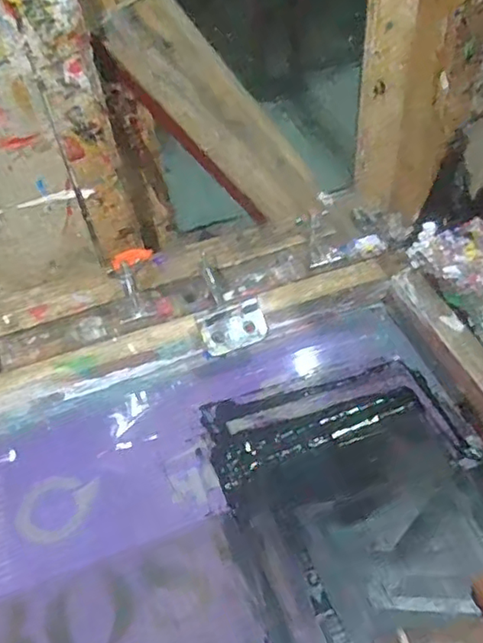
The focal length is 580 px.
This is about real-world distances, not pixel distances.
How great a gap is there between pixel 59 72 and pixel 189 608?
0.470 m

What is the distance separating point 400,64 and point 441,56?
0.206 ft

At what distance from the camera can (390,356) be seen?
56.5cm

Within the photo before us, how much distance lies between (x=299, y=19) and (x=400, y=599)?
1.776 m

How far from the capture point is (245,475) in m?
0.496

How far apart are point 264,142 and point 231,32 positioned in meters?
1.418

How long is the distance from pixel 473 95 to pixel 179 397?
52.4cm

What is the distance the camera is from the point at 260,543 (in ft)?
1.501

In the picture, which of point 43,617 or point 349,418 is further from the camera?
point 349,418

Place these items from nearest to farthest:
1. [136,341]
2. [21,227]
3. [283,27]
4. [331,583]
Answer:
1. [331,583]
2. [136,341]
3. [21,227]
4. [283,27]

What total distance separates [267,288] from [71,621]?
335 mm

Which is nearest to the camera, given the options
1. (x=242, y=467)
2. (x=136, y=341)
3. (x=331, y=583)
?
(x=331, y=583)

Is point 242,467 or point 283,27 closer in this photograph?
point 242,467

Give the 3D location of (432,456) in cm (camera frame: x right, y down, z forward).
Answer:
(16.3, 11.5, 49.6)

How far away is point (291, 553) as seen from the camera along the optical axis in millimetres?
451

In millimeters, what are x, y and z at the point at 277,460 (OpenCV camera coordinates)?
(32, 120, 506)

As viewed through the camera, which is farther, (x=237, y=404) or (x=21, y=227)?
(x=21, y=227)

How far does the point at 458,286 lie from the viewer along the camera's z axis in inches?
24.74

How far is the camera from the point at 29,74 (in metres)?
0.528

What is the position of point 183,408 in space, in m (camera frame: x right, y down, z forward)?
(-0.054, 0.081, 0.544)

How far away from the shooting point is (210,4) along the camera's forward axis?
1834 millimetres

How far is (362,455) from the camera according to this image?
506mm

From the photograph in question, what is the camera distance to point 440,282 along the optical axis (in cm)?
63.7
